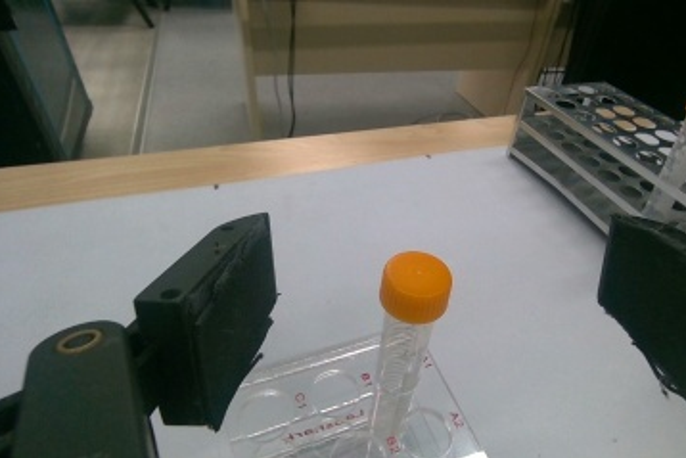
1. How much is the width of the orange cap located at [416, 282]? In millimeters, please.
20 millimeters
